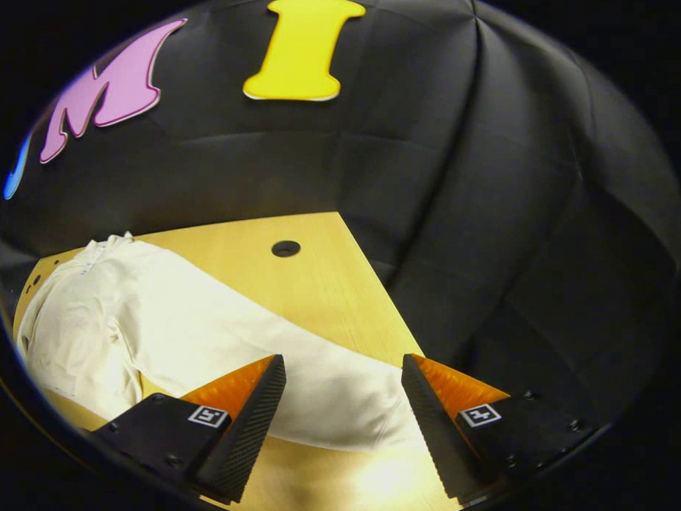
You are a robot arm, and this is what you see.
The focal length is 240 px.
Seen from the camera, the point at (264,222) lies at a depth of 519mm.
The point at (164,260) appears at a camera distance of 362mm.
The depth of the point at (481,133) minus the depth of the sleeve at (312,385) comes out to 159mm.
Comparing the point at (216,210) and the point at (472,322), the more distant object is the point at (472,322).
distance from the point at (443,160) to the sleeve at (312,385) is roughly 565mm
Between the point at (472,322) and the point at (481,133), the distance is 544mm.
